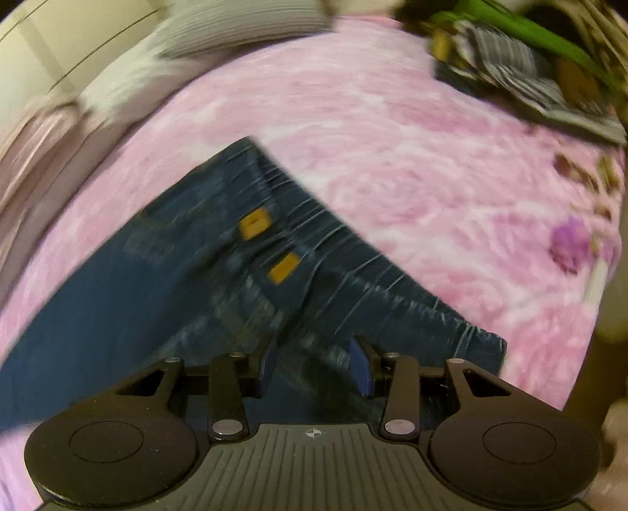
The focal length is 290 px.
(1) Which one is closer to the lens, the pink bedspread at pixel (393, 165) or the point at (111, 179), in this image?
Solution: pink bedspread at pixel (393, 165)
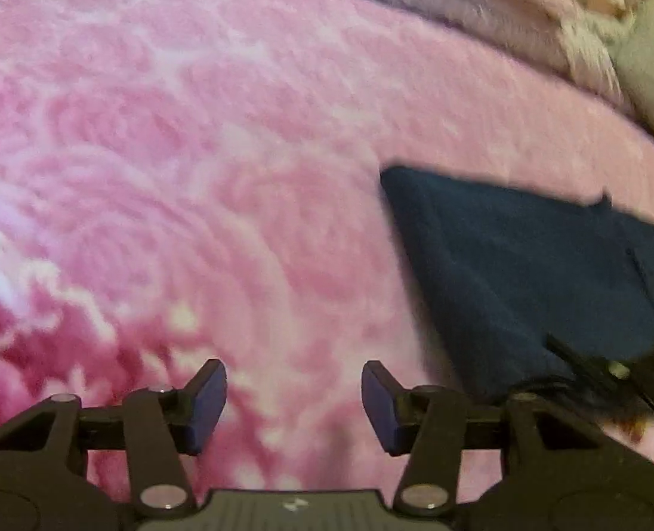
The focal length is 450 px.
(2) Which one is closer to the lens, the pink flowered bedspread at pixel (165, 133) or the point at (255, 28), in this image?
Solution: pink flowered bedspread at pixel (165, 133)
